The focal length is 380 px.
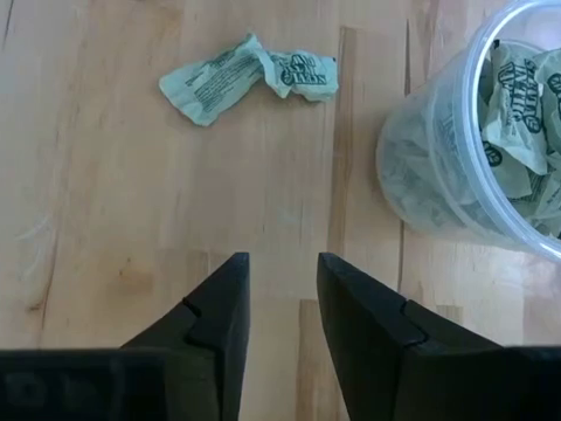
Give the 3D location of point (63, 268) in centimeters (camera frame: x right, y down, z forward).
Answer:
(-9.7, 2.6, 16.4)

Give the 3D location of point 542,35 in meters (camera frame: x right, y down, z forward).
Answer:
(0.108, -0.072, 0.162)

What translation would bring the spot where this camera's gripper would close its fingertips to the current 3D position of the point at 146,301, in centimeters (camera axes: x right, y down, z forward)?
(-6.6, 2.4, 6.4)

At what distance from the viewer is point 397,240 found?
21.6 cm

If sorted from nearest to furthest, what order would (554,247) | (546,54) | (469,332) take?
(469,332) < (554,247) < (546,54)

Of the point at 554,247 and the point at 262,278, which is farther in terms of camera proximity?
the point at 262,278

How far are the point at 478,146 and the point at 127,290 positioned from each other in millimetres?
154

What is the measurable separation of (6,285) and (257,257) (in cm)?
11.3

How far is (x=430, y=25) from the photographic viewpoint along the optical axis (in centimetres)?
23.8

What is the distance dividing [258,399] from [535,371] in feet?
0.555

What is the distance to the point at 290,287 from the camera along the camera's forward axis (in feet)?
0.640

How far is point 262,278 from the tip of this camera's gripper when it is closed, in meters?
0.084

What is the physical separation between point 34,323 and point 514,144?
0.211 m

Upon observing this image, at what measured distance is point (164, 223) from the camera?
17.9cm

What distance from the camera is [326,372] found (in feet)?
0.645

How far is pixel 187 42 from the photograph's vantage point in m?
0.191

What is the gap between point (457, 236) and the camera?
189 mm

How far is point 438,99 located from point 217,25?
4.61 inches

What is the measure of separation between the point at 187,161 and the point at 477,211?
0.128 metres

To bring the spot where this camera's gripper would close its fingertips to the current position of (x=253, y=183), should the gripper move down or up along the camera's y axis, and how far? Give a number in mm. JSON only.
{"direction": "up", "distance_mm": 32}

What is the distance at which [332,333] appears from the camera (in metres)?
0.093

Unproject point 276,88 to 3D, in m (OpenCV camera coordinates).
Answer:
(-0.002, -0.059, 0.183)

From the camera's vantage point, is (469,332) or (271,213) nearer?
(469,332)

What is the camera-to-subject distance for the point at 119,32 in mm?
181

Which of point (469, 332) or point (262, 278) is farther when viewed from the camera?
point (262, 278)

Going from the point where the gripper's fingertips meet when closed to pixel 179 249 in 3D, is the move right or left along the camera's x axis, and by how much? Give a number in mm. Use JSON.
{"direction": "left", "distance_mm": 52}

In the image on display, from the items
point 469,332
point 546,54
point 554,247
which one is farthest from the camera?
point 546,54
